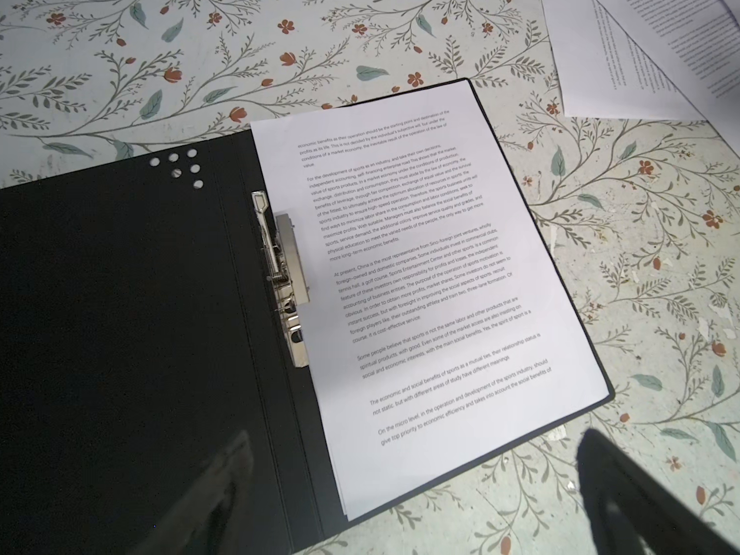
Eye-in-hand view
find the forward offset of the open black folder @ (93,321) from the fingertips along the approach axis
Around 14.0cm.
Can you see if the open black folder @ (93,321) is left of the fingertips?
Yes.
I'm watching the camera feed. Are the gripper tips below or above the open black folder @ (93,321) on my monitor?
Below.
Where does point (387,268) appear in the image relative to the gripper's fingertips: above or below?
Above.
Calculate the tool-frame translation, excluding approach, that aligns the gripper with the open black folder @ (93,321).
Left by 23.2cm; down by 5.9cm.
